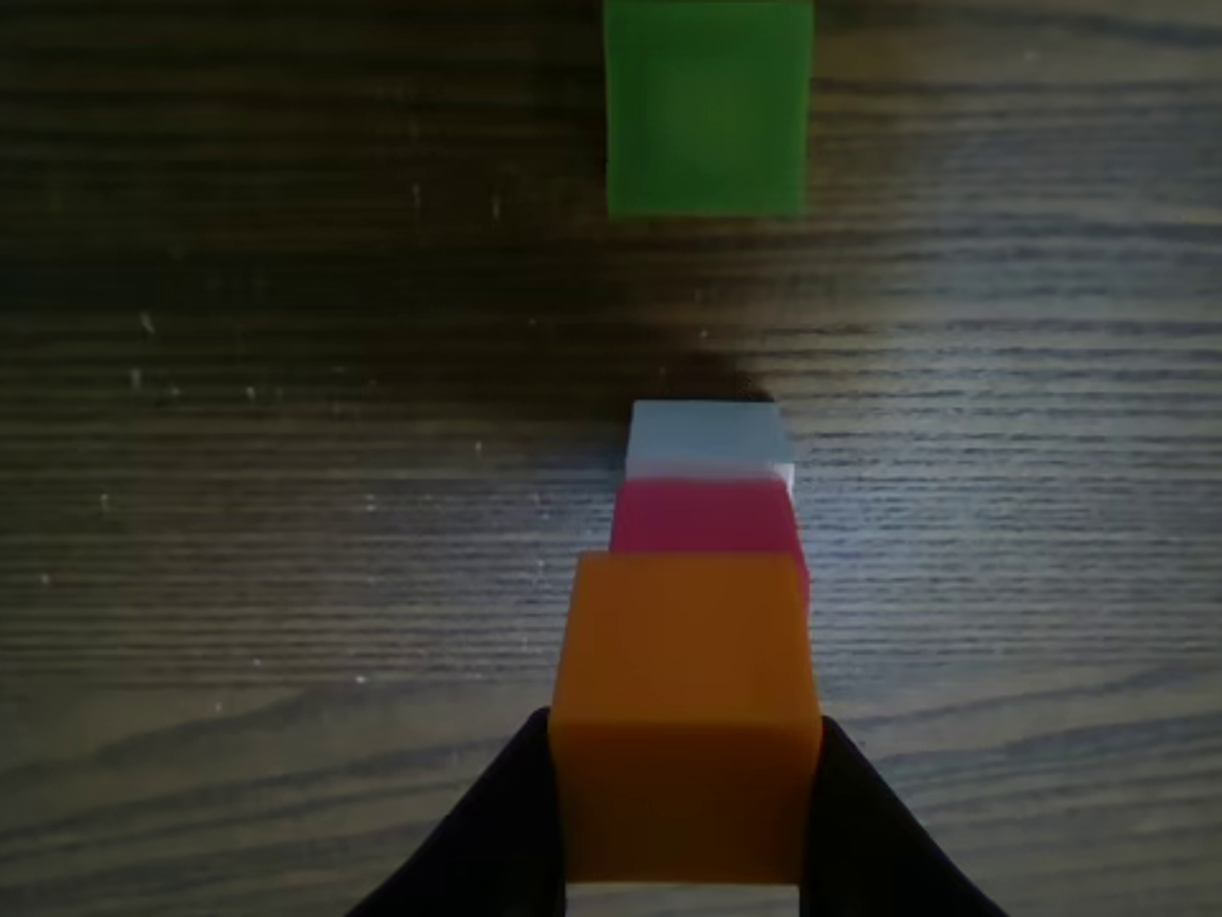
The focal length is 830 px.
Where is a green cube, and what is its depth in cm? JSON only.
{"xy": [709, 103], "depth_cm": 10.3}
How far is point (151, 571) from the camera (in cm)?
16.2
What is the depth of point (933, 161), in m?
0.132
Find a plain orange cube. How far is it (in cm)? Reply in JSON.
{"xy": [688, 676], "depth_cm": 8.5}
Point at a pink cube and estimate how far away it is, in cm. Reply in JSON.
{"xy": [709, 518], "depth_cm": 11.5}
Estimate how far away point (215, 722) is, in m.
0.177
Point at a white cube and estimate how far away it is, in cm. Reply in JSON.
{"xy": [709, 439], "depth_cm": 13.5}
